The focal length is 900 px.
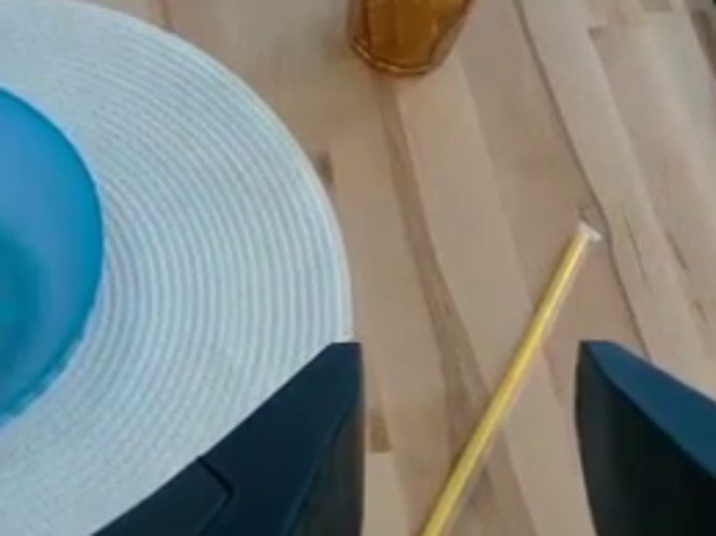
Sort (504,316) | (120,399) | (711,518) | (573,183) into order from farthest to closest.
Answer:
(573,183) > (504,316) > (120,399) > (711,518)

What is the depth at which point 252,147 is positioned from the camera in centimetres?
48.0

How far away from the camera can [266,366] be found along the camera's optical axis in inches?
17.16

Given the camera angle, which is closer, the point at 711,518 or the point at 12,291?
the point at 711,518

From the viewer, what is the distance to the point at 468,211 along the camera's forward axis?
486 mm

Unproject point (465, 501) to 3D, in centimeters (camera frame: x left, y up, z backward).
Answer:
(-5.1, -10.9, -42.5)

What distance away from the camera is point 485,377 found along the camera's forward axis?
0.45 meters

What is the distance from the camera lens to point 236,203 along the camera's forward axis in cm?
46.7

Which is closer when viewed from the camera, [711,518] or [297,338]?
[711,518]

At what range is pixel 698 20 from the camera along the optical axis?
22.14 inches

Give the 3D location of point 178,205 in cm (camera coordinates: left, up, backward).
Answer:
(9.1, 3.2, -46.3)

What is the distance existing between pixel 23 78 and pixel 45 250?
108 mm

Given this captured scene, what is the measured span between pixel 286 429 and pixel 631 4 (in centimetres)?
54.2

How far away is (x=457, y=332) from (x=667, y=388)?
36.6cm

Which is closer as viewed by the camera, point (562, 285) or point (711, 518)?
point (711, 518)

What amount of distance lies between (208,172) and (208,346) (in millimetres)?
95

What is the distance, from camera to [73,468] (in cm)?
40.8

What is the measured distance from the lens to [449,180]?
491 mm

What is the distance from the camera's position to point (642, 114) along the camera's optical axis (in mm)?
528

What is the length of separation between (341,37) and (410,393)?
21.3 cm

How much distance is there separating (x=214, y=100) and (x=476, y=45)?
0.16m

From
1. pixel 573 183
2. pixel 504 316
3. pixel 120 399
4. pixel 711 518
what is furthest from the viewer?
pixel 573 183

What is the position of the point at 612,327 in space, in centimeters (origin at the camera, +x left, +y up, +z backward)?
(-13.5, -3.1, -47.0)
